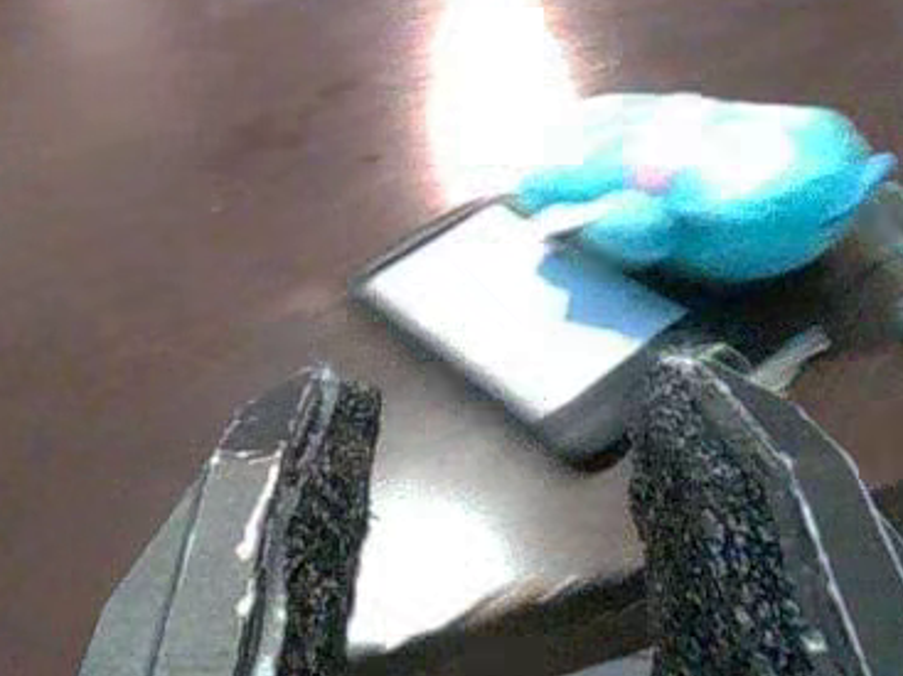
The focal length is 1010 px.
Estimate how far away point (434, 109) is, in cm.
39.7
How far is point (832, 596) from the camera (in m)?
0.07
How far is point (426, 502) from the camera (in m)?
0.24
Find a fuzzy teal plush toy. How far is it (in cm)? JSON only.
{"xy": [712, 190], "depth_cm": 26.6}
